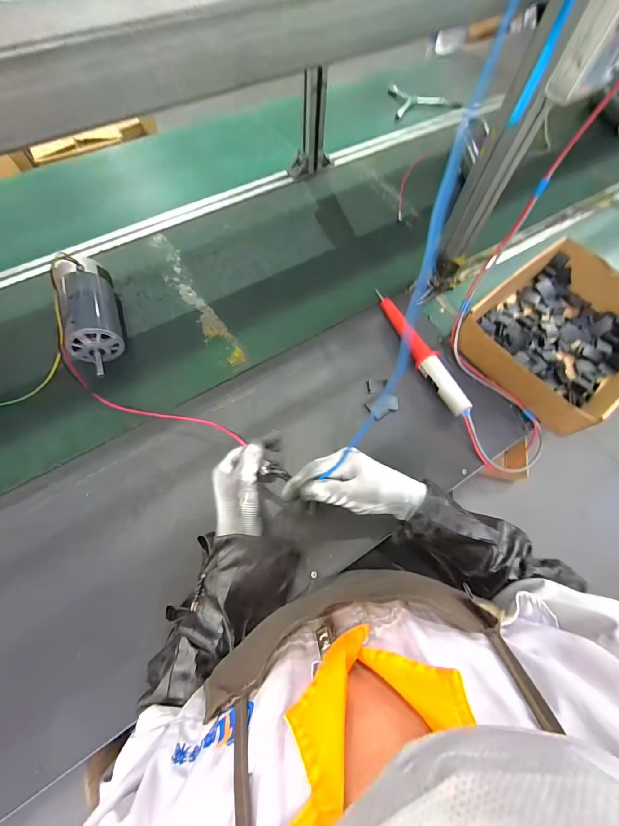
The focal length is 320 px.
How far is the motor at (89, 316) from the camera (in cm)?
53.7
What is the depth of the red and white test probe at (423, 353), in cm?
55.2
